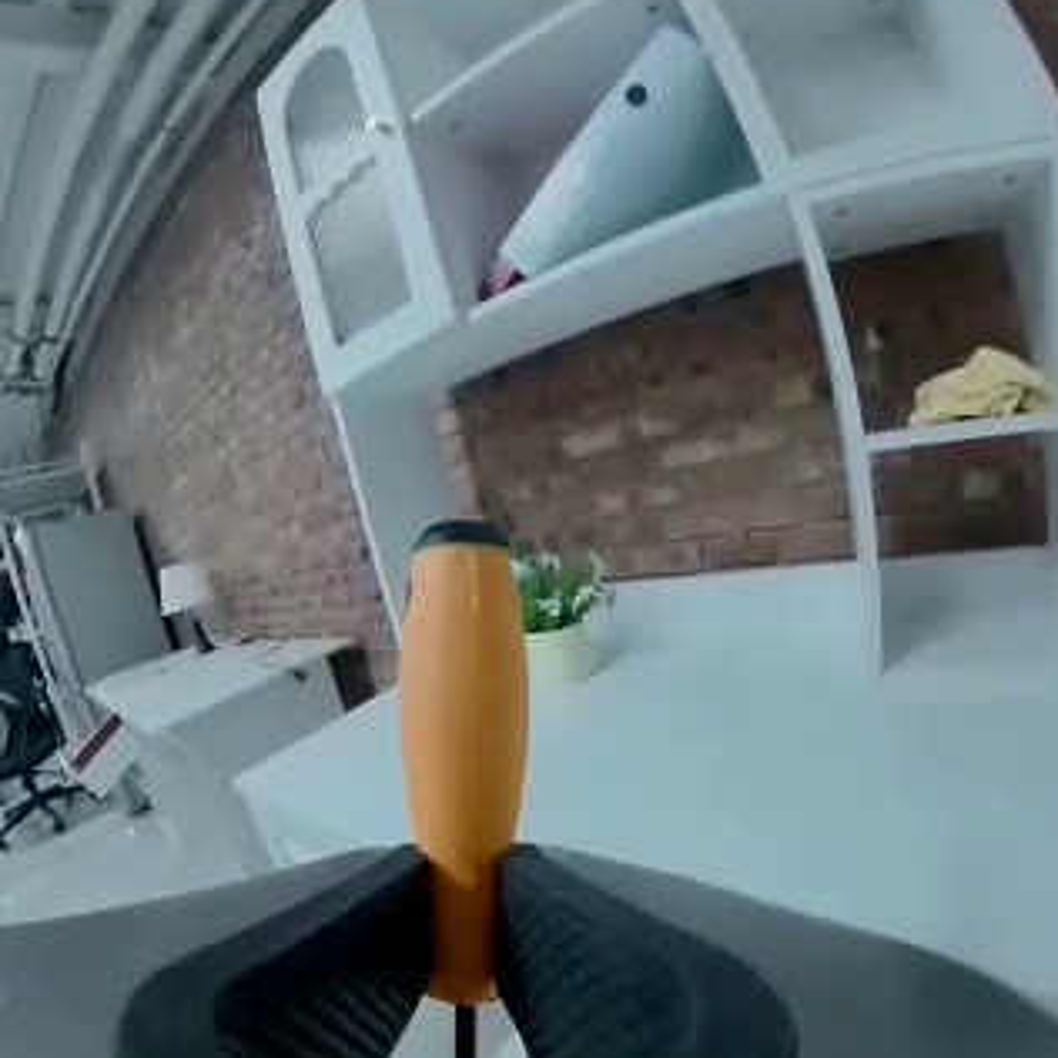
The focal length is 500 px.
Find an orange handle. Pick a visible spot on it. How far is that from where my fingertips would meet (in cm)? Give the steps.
Where the fingertips would meet: pixel (442, 843), depth ≈ 10.7 cm
Orange handle: pixel (463, 651), depth ≈ 10.2 cm
Ahead = object depth - fingertip depth = 10.2 - 10.7 = -0.5 cm
Right of the fingertips ≈ 0.5 cm
Down from the fingertips ≈ -4.4 cm
Distance = √(ahead² + right² + down²) = √((-0.5)² + 0.5² + (-4.4)²) = 4.5 cm
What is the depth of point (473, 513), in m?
1.083
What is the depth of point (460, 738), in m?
0.099
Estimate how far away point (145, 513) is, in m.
2.234
